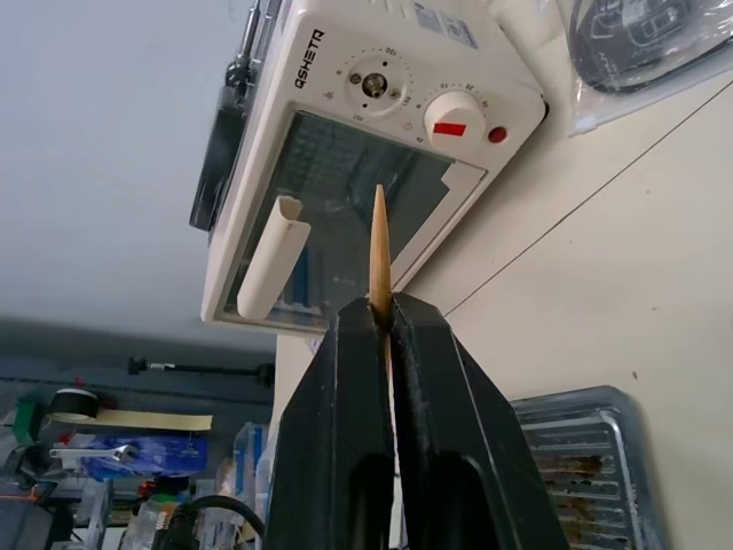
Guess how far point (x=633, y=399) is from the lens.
~23.2 centimeters

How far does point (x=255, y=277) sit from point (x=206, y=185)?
~15.4 centimeters

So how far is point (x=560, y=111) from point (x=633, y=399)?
~20.5 centimeters

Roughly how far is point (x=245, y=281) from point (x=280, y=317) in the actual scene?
~11.0 centimeters

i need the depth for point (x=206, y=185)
~44.7 centimeters

